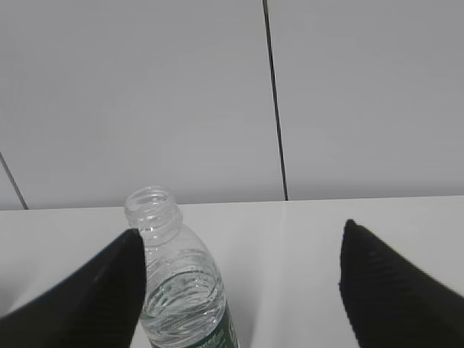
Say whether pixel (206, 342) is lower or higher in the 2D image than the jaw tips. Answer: lower
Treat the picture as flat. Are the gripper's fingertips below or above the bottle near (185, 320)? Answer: above
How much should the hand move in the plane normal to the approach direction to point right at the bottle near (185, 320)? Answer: left by 0.035m; down by 0.115m
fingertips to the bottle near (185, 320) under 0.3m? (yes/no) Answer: yes
